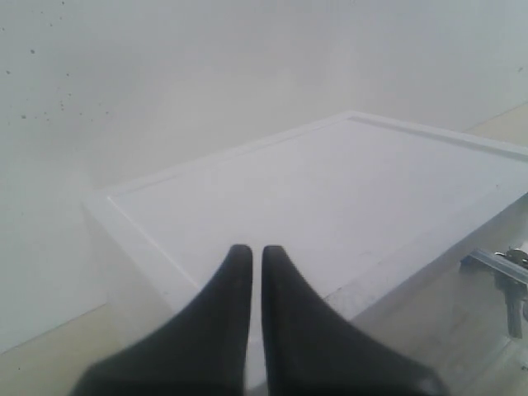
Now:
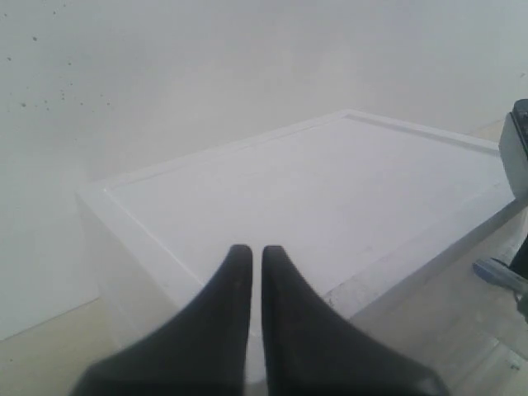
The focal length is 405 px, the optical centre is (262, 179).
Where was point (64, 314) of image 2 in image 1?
[69, 322]
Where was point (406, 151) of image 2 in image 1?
[404, 152]
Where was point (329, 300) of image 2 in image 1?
[328, 303]
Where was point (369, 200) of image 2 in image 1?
[367, 202]
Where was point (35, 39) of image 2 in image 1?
[33, 51]
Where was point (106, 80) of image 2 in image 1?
[104, 89]
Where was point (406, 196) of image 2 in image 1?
[404, 198]
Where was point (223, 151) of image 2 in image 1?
[222, 156]
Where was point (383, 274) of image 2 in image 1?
[381, 277]
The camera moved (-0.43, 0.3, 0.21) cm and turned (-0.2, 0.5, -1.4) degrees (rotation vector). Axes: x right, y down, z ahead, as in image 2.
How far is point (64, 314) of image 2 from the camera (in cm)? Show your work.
In image 1: (69, 322)
Lens distortion: small
Without the rotation = (69, 322) rotated by (0.2, -0.5, 1.4) degrees = (61, 316)
Disparity in x = 61 − 64 = -3 px, too small to triangulate
Depth ≈ 45.1 cm
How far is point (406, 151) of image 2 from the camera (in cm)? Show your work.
In image 1: (404, 152)
Lens distortion: small
Without the rotation = (404, 152) rotated by (0.2, -0.5, 1.4) degrees = (401, 154)
Disparity in x = 401 − 406 = -5 px, too small to triangulate
Depth ≈ 41.8 cm
